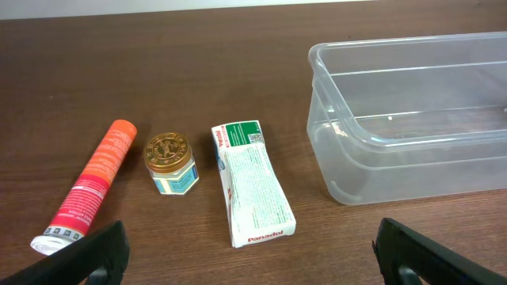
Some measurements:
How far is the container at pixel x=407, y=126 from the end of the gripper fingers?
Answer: Estimated at 29.2 centimeters.
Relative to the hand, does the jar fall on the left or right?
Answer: That's left.
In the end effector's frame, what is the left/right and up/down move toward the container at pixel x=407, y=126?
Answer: Shift 18.7 centimeters to the right and 4.7 centimeters down.
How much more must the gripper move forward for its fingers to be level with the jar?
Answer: 11.6 centimeters more.
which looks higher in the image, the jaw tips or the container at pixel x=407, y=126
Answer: The container at pixel x=407, y=126 is higher in the image.
